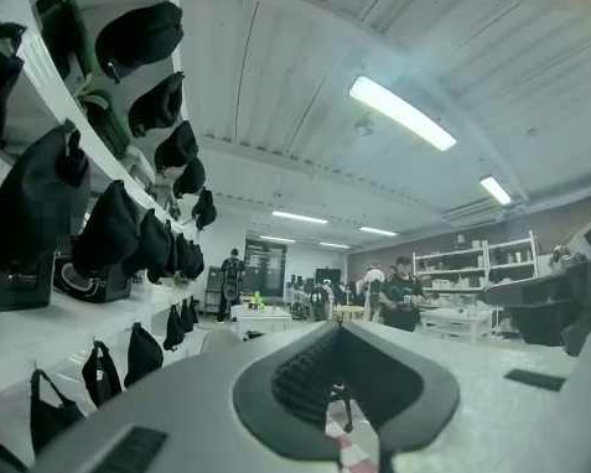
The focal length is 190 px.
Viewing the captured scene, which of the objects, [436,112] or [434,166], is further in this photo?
[434,166]

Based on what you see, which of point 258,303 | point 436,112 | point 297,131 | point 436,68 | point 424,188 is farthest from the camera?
point 424,188

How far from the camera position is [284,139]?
2.25 meters

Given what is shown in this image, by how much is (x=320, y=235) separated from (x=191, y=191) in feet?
13.59

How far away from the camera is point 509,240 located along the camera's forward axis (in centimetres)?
223.4

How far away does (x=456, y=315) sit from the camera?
1.62m

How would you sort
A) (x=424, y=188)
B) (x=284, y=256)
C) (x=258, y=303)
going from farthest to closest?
(x=284, y=256), (x=424, y=188), (x=258, y=303)

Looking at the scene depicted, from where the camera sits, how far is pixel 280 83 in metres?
1.47

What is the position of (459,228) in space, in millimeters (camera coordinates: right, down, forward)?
(3915, -174, 3450)

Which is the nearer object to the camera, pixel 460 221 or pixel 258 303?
pixel 258 303

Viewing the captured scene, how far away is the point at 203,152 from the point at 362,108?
2.21 m

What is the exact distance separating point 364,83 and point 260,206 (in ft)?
11.83

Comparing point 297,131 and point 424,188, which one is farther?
point 424,188

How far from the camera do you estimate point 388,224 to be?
14.913ft

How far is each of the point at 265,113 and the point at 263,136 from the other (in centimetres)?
40.5

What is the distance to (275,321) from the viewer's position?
200.4cm

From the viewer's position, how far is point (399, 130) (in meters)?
1.72

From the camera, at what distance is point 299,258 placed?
509.6 cm

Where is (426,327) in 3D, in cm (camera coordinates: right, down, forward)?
(168.5, 125.3, 195.6)

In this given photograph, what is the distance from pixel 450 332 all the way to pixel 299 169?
116.77 inches

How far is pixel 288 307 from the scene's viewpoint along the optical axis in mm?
4975

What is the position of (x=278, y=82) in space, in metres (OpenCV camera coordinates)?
(-0.223, -1.424, 1.463)

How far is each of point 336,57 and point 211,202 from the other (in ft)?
5.01
